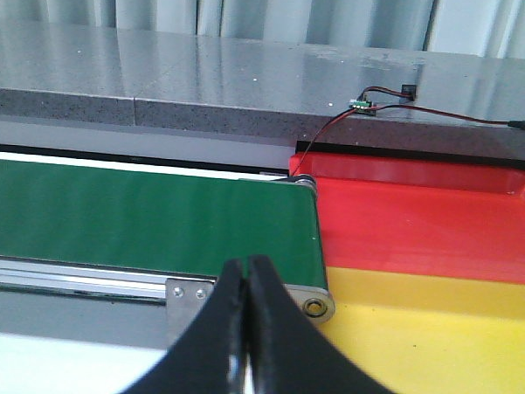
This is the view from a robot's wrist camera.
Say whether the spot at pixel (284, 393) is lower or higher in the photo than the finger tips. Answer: The spot at pixel (284, 393) is lower in the photo.
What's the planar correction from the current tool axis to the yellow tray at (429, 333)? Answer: Shift 0.146 m right and 0.171 m down.
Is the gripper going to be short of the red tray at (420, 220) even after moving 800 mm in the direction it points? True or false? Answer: false
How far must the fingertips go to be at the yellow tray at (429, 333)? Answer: The gap is 0.291 m.
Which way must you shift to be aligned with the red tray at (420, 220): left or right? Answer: That's right.
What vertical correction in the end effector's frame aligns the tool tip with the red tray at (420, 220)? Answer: Move 0.157 m down.
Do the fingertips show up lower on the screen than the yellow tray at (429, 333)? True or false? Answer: False.
